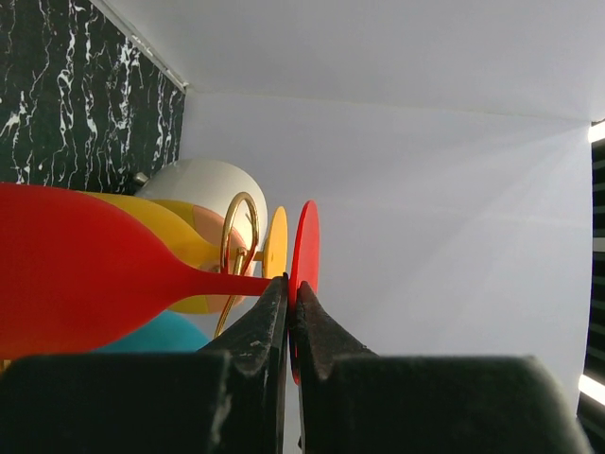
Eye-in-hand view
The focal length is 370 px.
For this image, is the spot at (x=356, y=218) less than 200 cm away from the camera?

yes

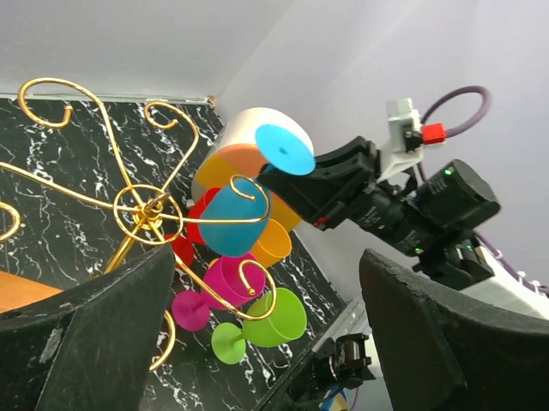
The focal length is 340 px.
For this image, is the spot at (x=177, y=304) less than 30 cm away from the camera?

no

